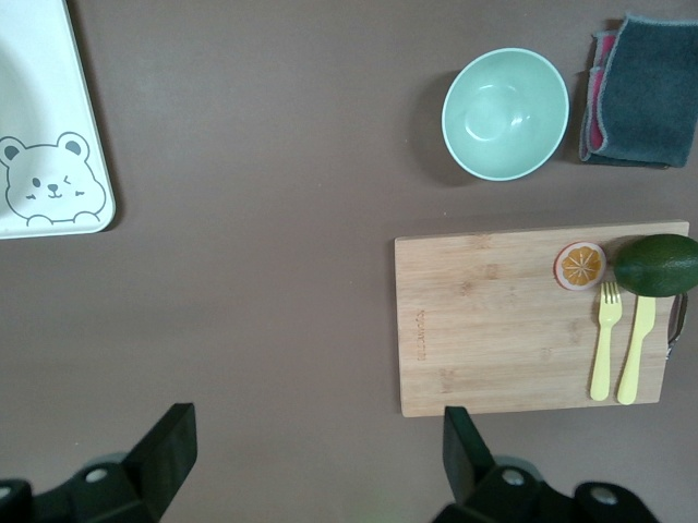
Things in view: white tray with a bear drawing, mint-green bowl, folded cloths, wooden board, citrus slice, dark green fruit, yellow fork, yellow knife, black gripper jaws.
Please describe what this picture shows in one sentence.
A robot's black gripper jaws appear at the lower edge of a view of a grey-brown surface holding various kitchen items, such as a bowl, folded cloths and a wooden board with utensils and fruit.

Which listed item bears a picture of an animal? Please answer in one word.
Tray

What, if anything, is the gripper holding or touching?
Nothing visible.

please estimate depth for the spot at pixel x=442, y=326
(in mm)
508 mm from the camera.

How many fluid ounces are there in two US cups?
Two US cups contain 16 US fluid ounces.

